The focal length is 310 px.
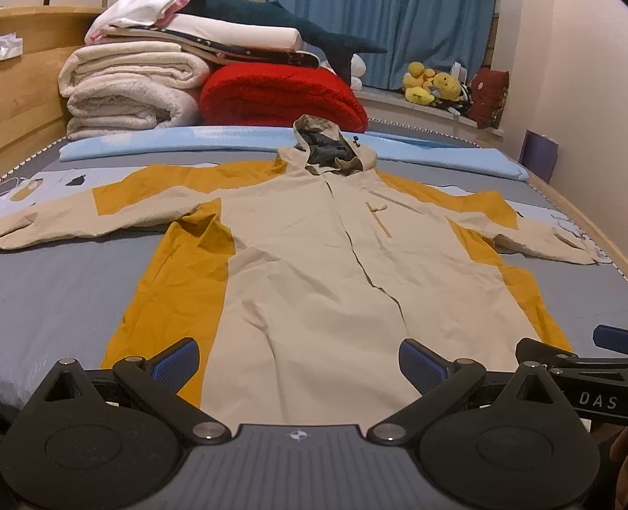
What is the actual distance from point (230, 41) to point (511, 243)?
1.063 meters

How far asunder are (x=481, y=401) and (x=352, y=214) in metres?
0.504

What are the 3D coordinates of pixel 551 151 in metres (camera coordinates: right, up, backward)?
(1.284, 0.574, -1.202)

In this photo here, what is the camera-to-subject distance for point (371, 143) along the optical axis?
970 mm

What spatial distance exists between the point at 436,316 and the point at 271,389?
0.216m

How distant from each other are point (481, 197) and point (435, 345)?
21.76 inches

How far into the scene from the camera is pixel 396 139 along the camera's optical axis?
1.145 metres

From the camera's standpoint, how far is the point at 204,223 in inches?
17.82

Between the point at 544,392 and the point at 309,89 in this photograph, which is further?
the point at 309,89

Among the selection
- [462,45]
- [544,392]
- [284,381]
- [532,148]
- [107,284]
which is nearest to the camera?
[544,392]

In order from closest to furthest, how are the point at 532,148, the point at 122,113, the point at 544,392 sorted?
1. the point at 544,392
2. the point at 122,113
3. the point at 532,148

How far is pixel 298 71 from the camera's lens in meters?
0.899

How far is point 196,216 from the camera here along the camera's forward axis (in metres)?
0.452

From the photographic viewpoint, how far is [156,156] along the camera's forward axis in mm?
756

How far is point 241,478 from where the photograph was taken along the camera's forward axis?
43 mm

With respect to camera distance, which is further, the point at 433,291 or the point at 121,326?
the point at 433,291

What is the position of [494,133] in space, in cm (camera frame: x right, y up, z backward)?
(106.1, 72.2, -145.4)

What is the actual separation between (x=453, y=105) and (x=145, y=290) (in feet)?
5.861

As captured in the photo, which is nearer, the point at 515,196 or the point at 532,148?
the point at 515,196

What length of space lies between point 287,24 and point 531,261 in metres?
1.125

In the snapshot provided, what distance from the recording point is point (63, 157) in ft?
2.280

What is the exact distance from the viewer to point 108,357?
0.245 meters

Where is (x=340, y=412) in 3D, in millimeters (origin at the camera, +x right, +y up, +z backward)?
(25, -140, -244)
